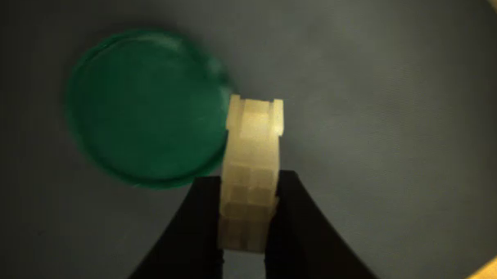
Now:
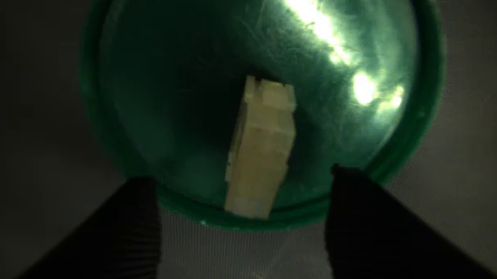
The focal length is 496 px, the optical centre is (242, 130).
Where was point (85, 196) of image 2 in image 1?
out of view
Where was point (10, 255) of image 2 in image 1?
out of view
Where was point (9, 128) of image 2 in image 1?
out of view
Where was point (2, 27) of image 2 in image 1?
out of view
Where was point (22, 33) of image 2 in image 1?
out of view
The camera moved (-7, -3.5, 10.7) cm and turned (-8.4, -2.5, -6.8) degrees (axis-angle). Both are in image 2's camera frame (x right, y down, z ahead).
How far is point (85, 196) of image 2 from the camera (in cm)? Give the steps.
Match in image 1: out of view, so can't triangulate
Depth ≈ 13.6 cm
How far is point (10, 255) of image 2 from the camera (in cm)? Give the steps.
Match in image 1: out of view, so can't triangulate
Depth ≈ 14.7 cm
